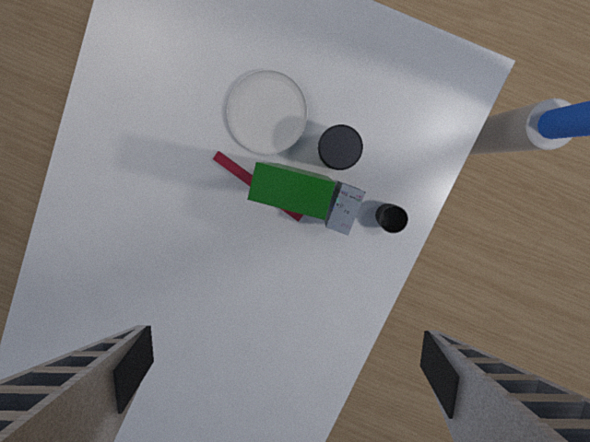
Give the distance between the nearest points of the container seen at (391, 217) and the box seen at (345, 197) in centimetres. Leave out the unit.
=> 4.9
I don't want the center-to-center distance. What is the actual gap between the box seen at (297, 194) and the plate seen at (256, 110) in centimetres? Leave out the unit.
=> 1.9
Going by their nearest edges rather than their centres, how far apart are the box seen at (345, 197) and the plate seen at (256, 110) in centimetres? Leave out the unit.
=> 11.1
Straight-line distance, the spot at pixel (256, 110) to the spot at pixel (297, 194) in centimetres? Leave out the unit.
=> 30.4
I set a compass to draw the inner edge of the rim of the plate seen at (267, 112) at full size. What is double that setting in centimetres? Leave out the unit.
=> 15.2
